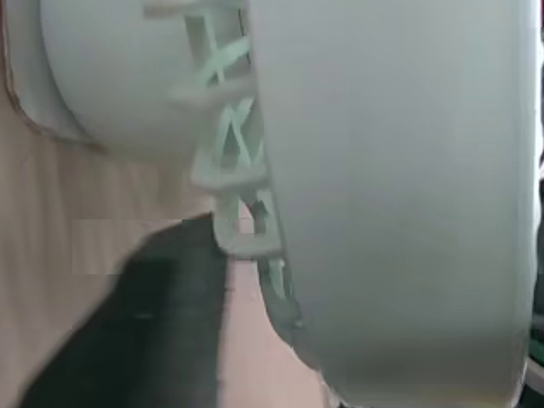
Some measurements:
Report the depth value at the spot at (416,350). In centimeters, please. 7.8 cm or so.
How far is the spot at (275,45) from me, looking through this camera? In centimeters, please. Its depth is about 6.4 cm.
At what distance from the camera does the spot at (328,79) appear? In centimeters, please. About 6.4 cm from the camera.
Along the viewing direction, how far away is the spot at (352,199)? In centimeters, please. The depth is 6.9 cm.
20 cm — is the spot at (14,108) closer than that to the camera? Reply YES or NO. YES
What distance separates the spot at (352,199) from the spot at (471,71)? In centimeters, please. approx 1.8 cm
